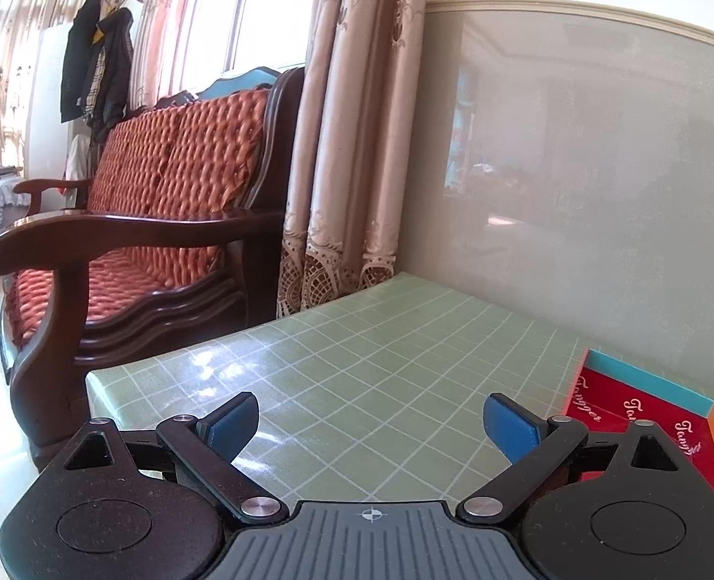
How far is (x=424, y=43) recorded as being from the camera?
62.0cm

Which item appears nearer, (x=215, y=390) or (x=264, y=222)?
(x=215, y=390)

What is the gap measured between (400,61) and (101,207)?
4.798 ft

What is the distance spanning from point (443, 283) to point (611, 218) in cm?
32.9

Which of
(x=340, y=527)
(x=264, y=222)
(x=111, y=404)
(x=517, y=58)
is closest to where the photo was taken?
(x=340, y=527)

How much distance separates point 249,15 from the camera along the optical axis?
3.544 ft

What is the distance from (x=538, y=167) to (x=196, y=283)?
0.67 metres

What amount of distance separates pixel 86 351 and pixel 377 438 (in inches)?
20.41

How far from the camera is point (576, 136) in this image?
0.49 metres

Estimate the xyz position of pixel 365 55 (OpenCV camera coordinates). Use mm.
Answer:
(11, -403, 561)

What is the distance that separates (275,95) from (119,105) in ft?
4.73

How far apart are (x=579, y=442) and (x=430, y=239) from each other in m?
0.64

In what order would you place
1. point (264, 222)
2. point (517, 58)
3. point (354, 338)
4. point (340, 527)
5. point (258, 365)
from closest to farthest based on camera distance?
point (340, 527)
point (258, 365)
point (354, 338)
point (517, 58)
point (264, 222)

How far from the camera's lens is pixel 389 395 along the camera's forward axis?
32.5 centimetres

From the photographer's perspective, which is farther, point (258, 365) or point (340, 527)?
point (258, 365)

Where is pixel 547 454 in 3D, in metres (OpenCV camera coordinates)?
(0.044, 0.038, 0.073)

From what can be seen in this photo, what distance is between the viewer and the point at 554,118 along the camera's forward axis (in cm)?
50.7

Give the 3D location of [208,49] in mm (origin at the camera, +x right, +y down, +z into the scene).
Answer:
(-643, -1032, 1292)

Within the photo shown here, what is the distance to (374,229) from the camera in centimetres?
67.4

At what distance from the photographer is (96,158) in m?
1.64

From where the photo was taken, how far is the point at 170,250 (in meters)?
0.89

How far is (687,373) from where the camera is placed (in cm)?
41.6

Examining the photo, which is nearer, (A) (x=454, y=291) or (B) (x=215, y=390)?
(B) (x=215, y=390)
